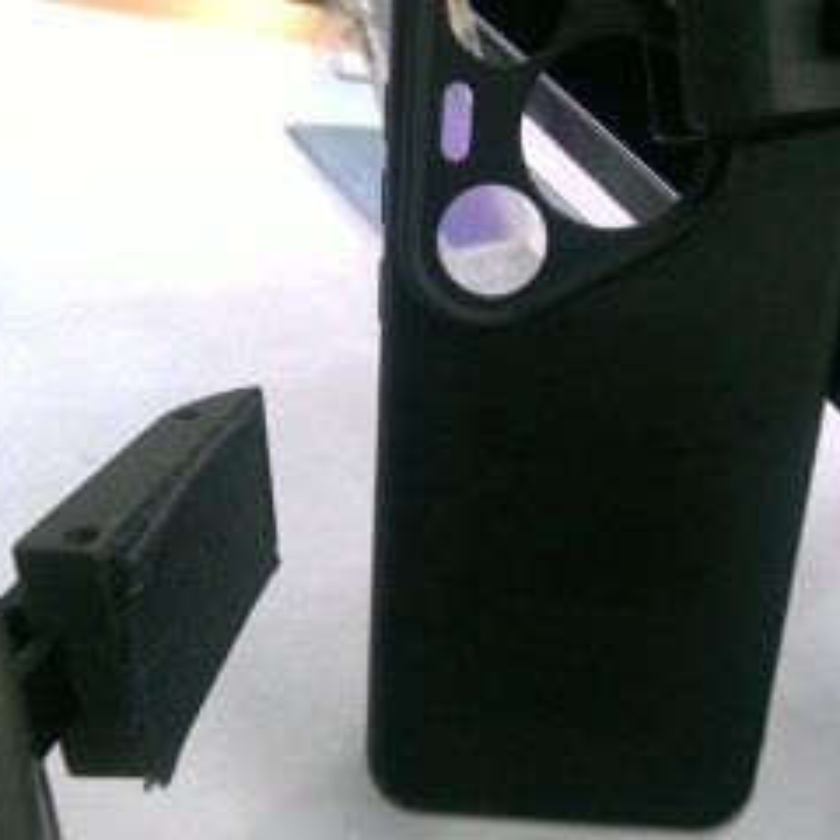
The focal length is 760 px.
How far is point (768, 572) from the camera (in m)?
0.137
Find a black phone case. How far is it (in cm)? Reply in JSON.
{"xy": [603, 397], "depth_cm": 12.8}
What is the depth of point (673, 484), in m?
0.133
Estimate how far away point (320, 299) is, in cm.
29.6
